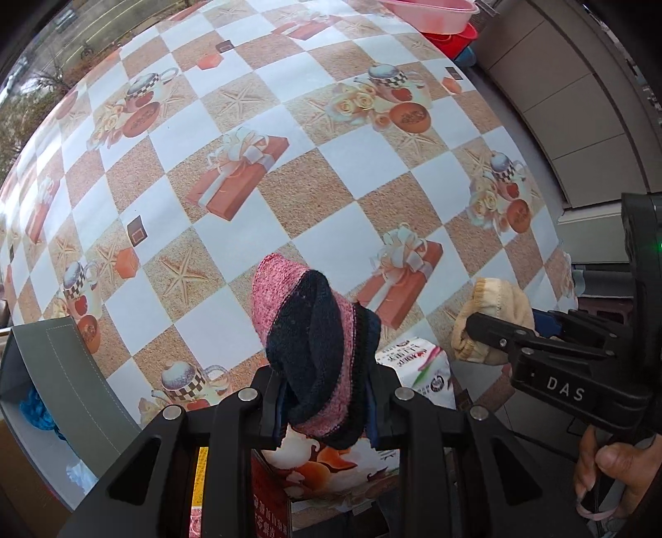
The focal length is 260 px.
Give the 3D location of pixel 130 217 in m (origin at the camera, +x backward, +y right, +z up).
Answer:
(-0.190, -0.190, 0.063)

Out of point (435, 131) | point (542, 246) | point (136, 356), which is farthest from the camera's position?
point (542, 246)

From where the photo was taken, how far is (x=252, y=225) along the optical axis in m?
0.206

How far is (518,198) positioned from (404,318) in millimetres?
222

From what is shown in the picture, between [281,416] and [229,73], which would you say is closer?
[281,416]

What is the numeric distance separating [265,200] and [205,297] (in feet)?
0.325

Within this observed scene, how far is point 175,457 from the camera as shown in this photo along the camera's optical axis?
1.86 inches

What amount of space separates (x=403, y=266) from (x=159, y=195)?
24.0 cm

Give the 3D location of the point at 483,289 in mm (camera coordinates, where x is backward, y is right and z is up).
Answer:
(-153, 111, -5)

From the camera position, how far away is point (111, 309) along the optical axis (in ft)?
0.620

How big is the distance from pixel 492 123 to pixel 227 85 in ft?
1.079

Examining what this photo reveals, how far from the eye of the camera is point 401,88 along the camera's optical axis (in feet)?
0.716

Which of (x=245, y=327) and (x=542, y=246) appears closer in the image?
(x=245, y=327)

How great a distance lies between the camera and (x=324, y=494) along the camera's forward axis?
154mm

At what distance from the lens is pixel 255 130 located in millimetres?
203

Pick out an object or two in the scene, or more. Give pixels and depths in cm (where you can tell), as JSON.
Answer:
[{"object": "bunched pink-and-navy knitted sock", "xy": [315, 331], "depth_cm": 8.0}, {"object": "bench", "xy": [323, 215], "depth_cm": 21.3}, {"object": "grey fabric storage bin", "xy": [62, 397]}]

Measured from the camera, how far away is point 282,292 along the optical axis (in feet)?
0.281

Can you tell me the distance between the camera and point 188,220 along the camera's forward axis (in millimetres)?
199
